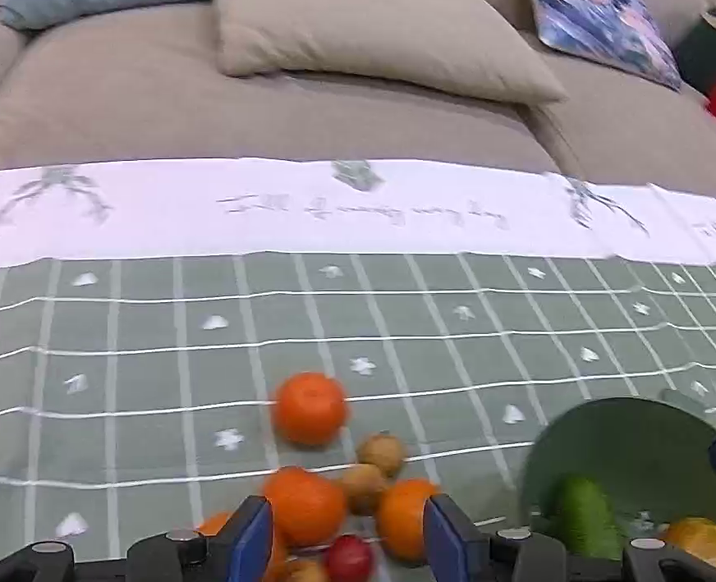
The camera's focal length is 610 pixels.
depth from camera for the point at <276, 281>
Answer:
0.45 metres.
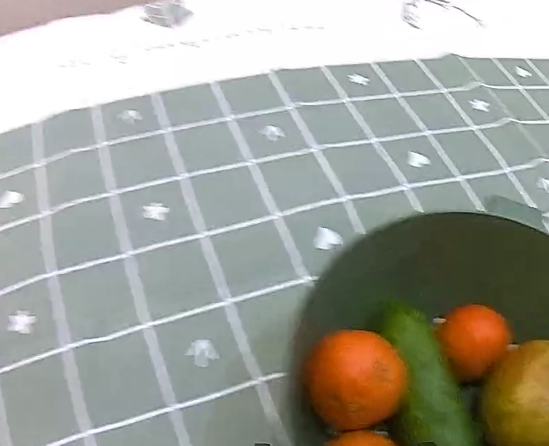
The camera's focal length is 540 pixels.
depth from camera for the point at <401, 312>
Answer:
0.26 metres.
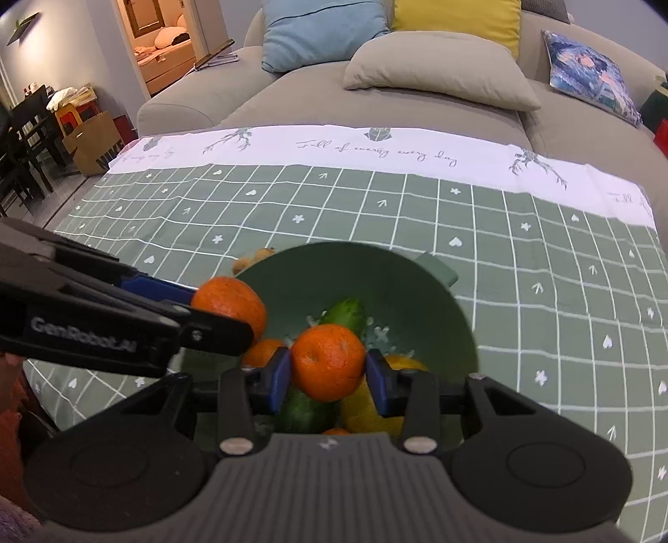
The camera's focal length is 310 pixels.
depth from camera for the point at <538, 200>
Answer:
0.36 metres.
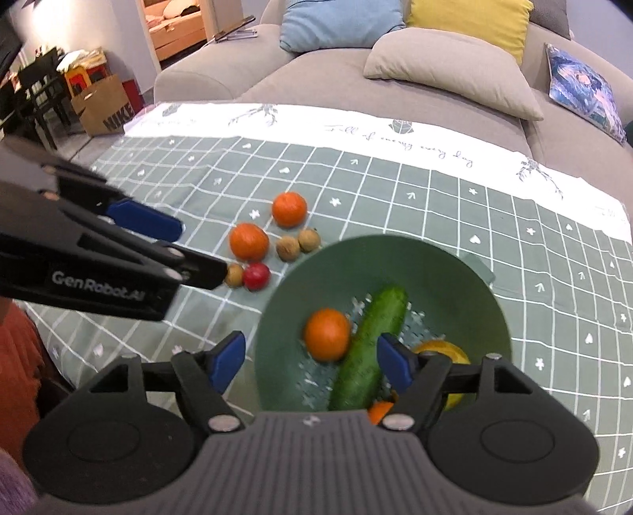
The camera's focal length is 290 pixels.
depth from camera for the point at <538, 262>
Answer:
0.30 metres.
